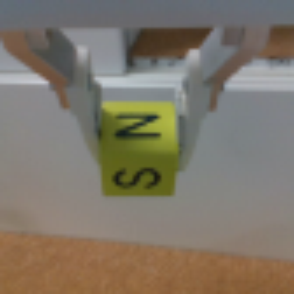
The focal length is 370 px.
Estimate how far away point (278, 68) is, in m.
0.377
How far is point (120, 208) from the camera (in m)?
0.475
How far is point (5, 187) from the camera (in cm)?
48.6
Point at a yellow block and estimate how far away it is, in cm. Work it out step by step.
Location: (138, 152)
Edge pixels: (99, 148), (176, 148)
Span in pixels = 176 - 99 = 77 px
True span ≈ 3.7 cm
Distance = focal length × true span / span in pixels = 370 × 3.7 / 77 = 17.8 cm
